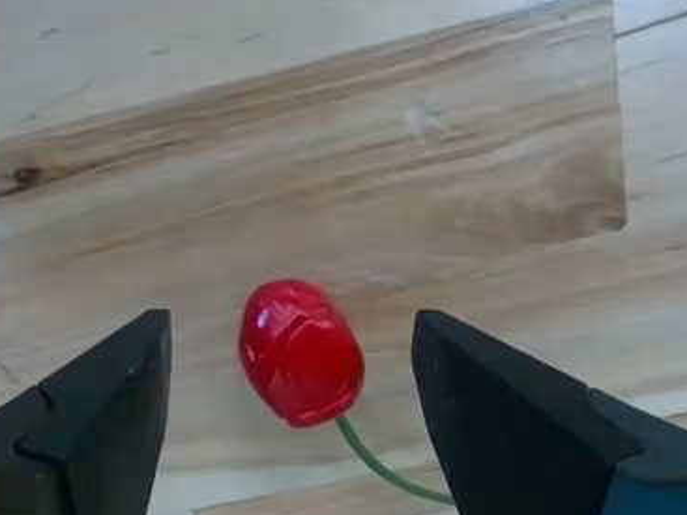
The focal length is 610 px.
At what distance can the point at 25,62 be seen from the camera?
96mm

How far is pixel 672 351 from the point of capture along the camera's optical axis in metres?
0.134

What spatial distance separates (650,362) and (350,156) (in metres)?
0.076

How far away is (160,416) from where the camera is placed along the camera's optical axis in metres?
0.092

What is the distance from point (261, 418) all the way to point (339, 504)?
29mm

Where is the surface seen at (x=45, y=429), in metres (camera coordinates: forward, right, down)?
(0.060, -0.031, 0.018)

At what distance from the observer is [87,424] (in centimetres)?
6.2

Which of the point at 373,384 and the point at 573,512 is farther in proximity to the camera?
the point at 373,384

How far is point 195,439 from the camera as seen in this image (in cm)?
12.7

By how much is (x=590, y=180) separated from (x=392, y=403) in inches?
2.28

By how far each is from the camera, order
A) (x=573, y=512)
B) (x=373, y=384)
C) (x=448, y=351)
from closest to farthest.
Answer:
(x=573, y=512) → (x=448, y=351) → (x=373, y=384)

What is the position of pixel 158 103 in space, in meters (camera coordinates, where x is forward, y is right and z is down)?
(0.102, -0.033, -0.027)

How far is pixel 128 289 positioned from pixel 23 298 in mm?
21

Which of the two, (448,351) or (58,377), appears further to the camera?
(448,351)

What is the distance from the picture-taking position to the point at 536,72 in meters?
0.110

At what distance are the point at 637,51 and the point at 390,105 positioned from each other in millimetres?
43

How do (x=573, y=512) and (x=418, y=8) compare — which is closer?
(x=573, y=512)

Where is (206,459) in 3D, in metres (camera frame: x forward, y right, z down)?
(0.130, -0.030, 0.044)

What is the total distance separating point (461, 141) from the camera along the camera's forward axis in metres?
0.112

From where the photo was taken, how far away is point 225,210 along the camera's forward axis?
111 mm

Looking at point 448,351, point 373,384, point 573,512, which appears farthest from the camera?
point 373,384

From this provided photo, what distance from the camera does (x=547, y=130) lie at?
4.48 inches
